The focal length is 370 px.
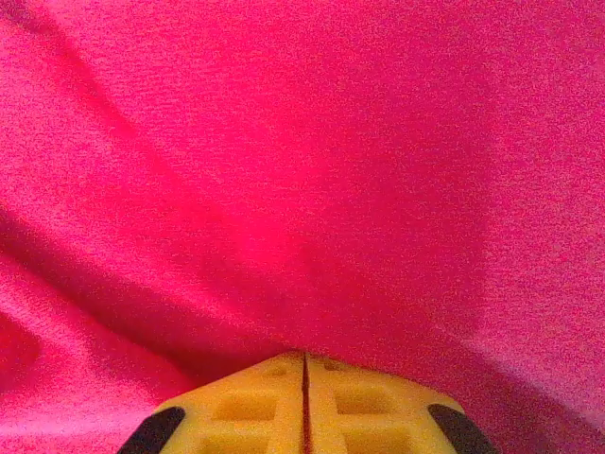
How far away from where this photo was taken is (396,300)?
80 mm

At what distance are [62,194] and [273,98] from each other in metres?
0.053

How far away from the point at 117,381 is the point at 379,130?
0.276ft

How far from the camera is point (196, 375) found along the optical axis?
93mm

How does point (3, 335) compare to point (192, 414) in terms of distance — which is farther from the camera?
point (3, 335)

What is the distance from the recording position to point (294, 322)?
8.2 centimetres

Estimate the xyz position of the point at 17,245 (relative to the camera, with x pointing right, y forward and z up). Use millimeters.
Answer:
(-63, 80, -4)

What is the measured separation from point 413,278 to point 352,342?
0.020m

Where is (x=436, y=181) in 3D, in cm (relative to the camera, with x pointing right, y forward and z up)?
(2.7, 7.4, 0.9)

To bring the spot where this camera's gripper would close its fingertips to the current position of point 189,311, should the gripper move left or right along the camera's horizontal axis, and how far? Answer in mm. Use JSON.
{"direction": "left", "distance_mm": 27}

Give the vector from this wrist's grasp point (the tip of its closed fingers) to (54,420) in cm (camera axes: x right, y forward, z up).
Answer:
(-6.6, 0.1, -1.4)

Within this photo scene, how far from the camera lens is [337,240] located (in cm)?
8.0

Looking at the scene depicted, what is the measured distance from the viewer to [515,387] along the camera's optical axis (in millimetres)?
72

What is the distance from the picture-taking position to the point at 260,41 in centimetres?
7.3

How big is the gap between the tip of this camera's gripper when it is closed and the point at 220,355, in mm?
22

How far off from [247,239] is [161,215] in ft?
0.070

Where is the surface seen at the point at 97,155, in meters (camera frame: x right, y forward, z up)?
(-0.046, 0.081, 0.016)

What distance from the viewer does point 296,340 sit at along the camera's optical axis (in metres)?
0.082

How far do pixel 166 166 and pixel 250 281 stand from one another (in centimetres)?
3.1

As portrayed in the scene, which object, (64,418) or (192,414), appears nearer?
(192,414)

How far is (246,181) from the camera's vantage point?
0.080 metres

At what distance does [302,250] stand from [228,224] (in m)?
0.017

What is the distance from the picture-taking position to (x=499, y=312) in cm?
7.5
